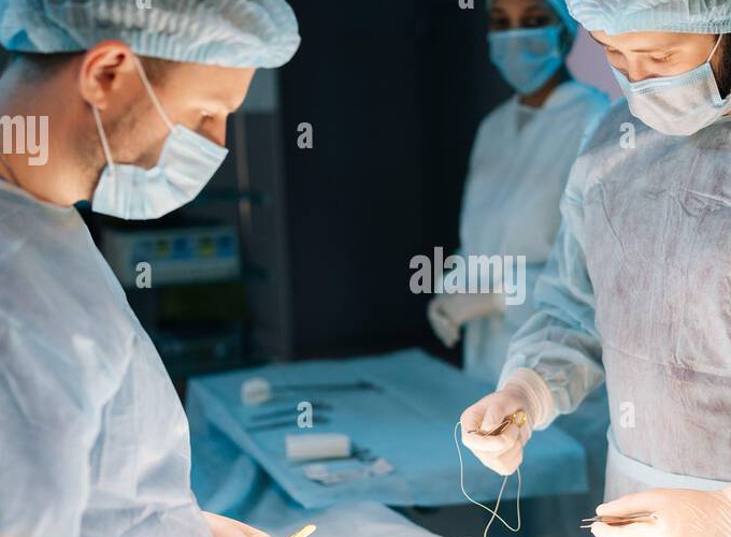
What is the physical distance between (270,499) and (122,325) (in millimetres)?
1200

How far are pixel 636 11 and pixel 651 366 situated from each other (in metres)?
0.52

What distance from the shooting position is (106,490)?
3.99ft

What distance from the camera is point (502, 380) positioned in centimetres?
179

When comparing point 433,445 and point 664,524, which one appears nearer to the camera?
point 664,524

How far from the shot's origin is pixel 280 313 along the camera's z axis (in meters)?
4.74

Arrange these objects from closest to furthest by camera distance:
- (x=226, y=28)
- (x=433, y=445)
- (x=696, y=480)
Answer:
1. (x=226, y=28)
2. (x=696, y=480)
3. (x=433, y=445)

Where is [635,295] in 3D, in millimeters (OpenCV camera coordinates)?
(406, 41, 1647)

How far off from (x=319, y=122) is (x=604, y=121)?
4.39m

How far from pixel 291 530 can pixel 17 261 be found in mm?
1101

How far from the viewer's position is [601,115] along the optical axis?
180cm

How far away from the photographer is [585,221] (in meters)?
1.77

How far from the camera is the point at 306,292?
6.07 metres

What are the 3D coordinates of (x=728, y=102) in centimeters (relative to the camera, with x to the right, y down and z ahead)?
(50, -23, 150)

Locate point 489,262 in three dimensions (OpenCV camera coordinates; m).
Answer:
(0.35, -0.02, 3.13)

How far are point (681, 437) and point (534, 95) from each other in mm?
1748

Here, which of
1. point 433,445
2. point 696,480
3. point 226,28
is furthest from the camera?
point 433,445

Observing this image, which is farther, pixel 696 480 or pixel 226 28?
pixel 696 480

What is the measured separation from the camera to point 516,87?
3183mm

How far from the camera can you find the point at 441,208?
602cm

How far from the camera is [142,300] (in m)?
3.99

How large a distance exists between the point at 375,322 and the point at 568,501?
370 centimetres

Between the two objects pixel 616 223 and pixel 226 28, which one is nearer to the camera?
pixel 226 28
